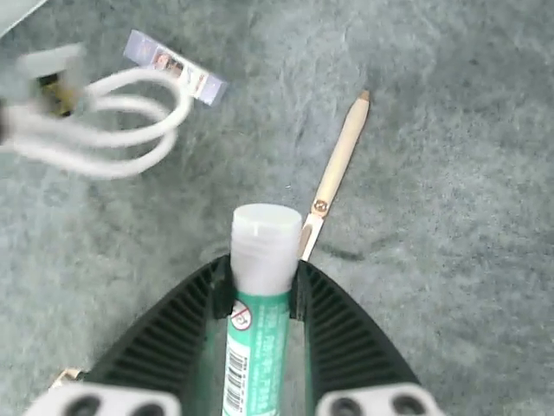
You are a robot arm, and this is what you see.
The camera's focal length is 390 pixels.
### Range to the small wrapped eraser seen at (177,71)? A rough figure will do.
9 in.

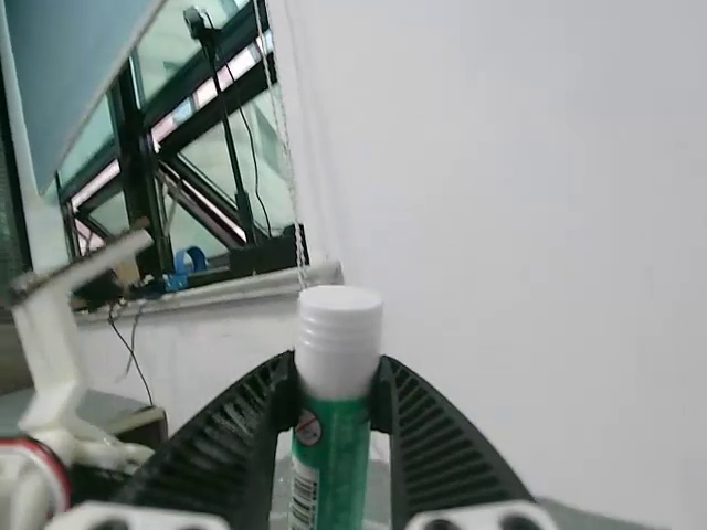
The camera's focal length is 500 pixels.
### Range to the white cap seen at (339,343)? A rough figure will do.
5 in.

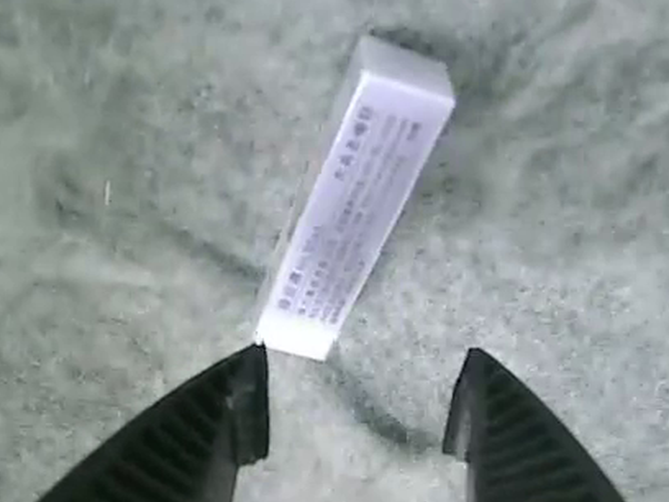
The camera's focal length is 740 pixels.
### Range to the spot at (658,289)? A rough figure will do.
6 in.

